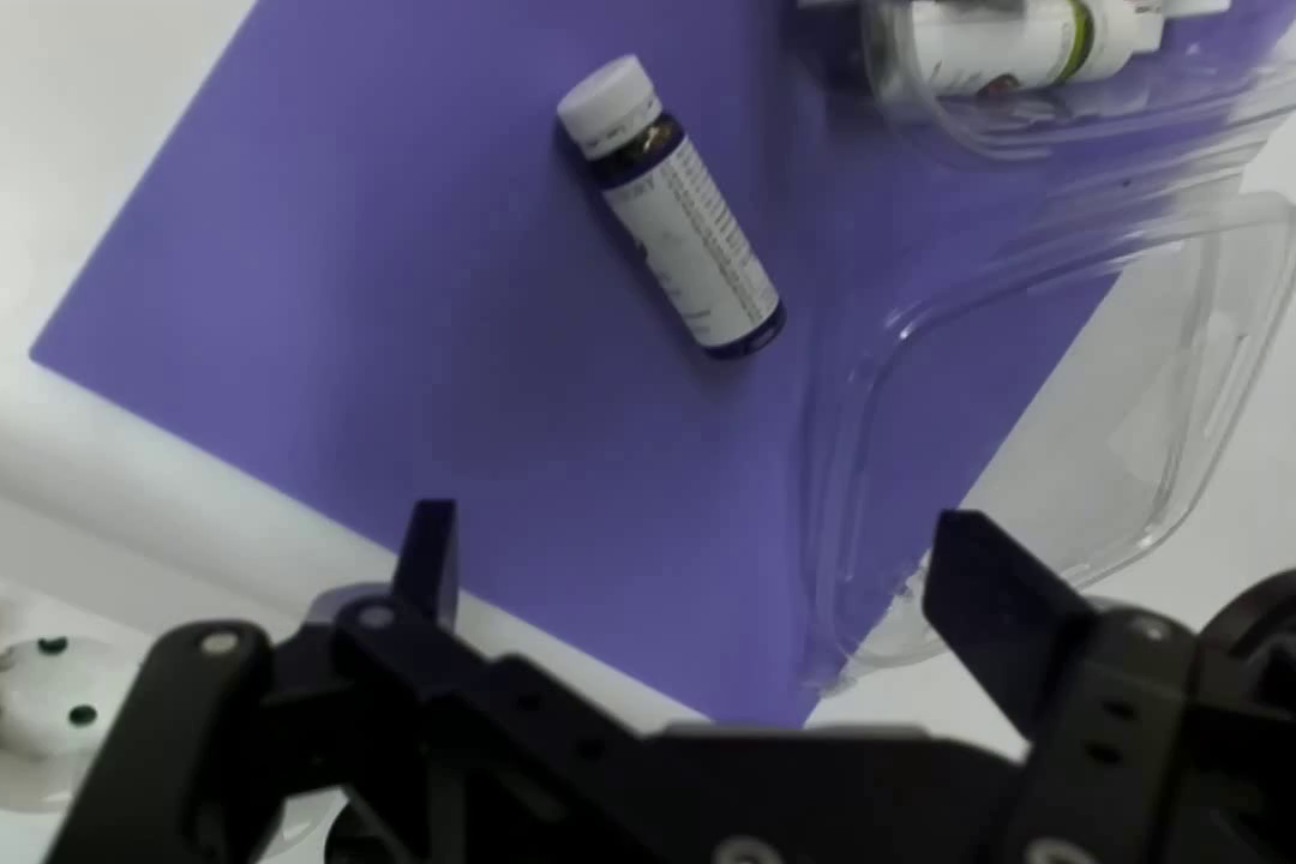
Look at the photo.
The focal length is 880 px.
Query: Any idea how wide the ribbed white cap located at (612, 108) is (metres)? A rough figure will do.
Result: I'd say 0.02 metres.
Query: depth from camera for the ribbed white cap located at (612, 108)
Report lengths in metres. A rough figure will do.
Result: It's about 0.20 metres away.
